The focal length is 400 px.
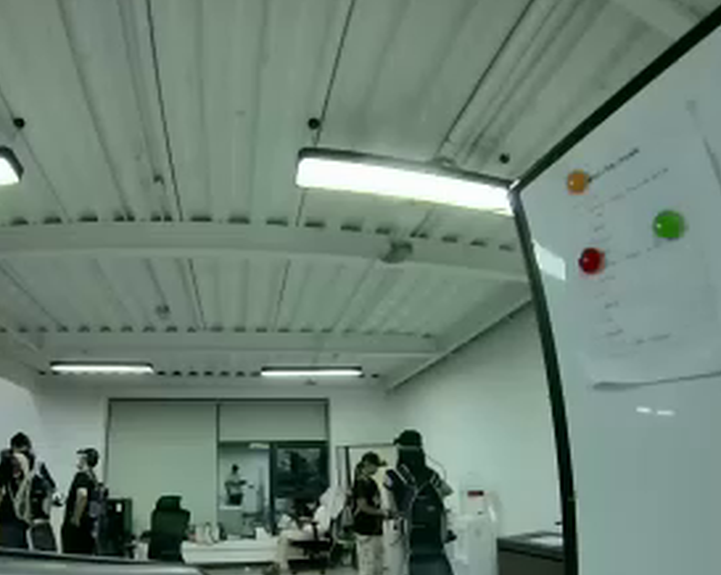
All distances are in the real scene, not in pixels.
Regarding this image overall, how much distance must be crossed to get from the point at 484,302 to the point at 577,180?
11.146 feet

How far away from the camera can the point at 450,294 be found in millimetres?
3583

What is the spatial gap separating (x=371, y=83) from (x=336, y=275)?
5.404ft

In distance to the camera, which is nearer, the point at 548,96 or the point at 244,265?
the point at 548,96

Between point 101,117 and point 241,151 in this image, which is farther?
point 241,151

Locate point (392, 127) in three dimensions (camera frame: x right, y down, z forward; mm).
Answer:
(156, -771, 1954)

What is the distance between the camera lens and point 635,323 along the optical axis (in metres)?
0.393

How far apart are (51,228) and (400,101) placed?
2.114m

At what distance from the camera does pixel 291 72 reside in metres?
1.636

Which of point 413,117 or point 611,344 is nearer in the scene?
point 611,344

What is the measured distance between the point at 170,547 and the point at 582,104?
14.681 feet

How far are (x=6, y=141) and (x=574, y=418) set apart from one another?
242.3 cm

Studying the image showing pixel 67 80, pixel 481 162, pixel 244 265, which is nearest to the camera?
pixel 67 80

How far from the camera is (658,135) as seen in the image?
0.396 m

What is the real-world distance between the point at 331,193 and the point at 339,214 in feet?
0.632

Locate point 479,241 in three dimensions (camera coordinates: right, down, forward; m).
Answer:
(0.842, -0.344, 2.884)

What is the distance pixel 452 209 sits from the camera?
8.390ft

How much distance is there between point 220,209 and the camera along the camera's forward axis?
234.3 cm

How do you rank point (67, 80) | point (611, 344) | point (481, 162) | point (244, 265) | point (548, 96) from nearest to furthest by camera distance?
point (611, 344) → point (67, 80) → point (548, 96) → point (481, 162) → point (244, 265)

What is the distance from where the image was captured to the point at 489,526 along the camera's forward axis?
329.4 centimetres

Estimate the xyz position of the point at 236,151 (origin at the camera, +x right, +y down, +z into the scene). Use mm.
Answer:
(-602, -698, 1977)

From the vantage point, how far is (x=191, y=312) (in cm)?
342.9

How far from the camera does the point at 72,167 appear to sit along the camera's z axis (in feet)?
6.006
